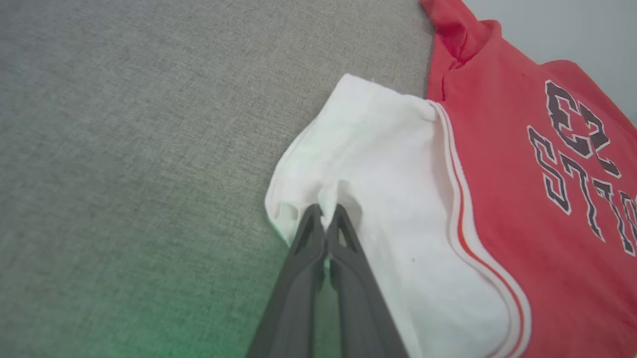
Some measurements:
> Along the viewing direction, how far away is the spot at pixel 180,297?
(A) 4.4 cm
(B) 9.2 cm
B
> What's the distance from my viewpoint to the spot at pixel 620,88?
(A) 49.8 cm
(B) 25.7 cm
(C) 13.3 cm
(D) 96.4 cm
A
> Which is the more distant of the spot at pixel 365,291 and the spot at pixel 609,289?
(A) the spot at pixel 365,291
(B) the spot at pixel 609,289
B
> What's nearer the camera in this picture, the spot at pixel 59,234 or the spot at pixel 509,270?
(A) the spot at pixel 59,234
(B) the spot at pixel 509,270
A
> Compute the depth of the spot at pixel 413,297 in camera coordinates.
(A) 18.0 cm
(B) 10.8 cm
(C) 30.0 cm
B
